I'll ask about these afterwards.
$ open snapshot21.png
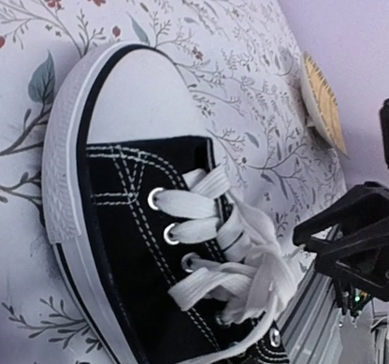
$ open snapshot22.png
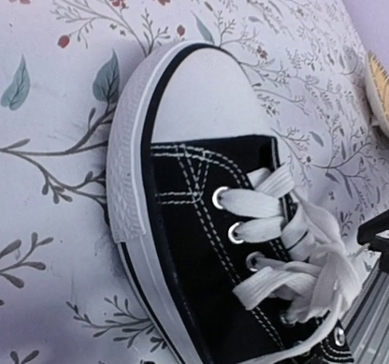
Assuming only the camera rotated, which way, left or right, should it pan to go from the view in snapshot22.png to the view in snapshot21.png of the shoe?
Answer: Right.
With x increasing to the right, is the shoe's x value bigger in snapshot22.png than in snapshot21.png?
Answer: Yes.
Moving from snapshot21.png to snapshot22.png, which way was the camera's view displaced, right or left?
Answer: Left.
